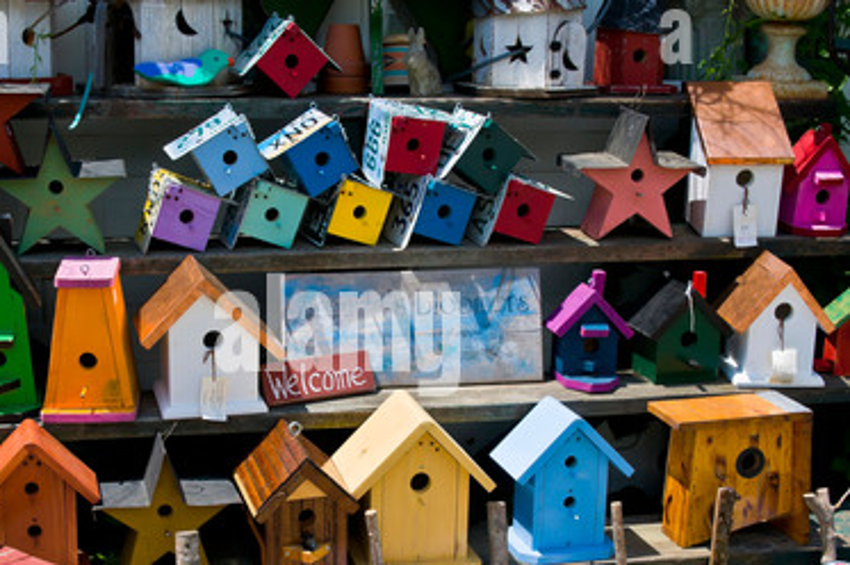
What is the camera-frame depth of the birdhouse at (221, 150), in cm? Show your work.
Edge pixels: (171, 160), (243, 113)
Real size parallel to the image plane ~ 27.8 cm
Apparent size = sqrt((243 - 171)**2 + (160 - 113)**2) = 86 px
Focal length ~ 1310 px
Distance = focal length * real size / apparent size = 1310 * 27.8 / 86 = 423.5 cm
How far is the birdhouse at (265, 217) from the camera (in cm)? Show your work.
Edge pixels: (226, 213), (305, 213)
Real size parallel to the image plane ~ 26.1 cm
Apparent size = 305 - 226 = 79 px
Distance = focal length * real size / apparent size = 1310 * 26.1 / 79 = 432.8 cm
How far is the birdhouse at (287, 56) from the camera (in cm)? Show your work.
Edge pixels: (234, 68), (339, 69)
Real size parallel to the image plane ~ 34.6 cm
Apparent size = sqrt((339 - 234)**2 + (69 - 68)**2) = 105 px
Distance = focal length * real size / apparent size = 1310 * 34.6 / 105 = 431.7 cm
